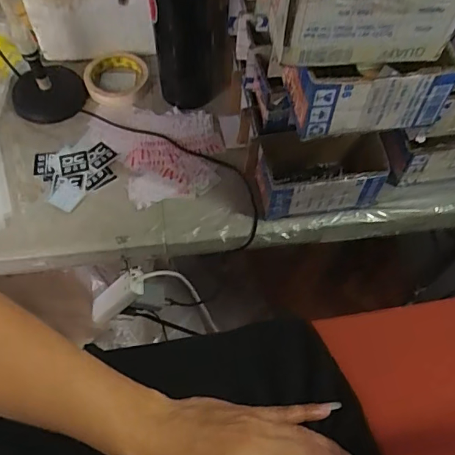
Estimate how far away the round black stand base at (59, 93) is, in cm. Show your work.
Endpoints: (11, 94), (87, 94)
Actual size ~ 11.5 cm
Size in pixels = 87 - 11 = 76 px
Focal length ~ 470 px
Depth = focal length * actual size / size in pixels = 470 * 11.5 / 76 = 71.1 cm
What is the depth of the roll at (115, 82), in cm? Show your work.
Endpoints: (82, 78), (148, 78)
Actual size ~ 10.0 cm
Size in pixels = 148 - 82 = 66 px
Depth = focal length * actual size / size in pixels = 470 * 10.0 / 66 = 71.2 cm
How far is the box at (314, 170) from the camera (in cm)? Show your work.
Endpoints: (255, 178), (388, 161)
Actual size ~ 17.9 cm
Size in pixels = sqrt((388 - 255)**2 + (178 - 161)**2) = 134 px
Depth = focal length * actual size / size in pixels = 470 * 17.9 / 134 = 62.8 cm
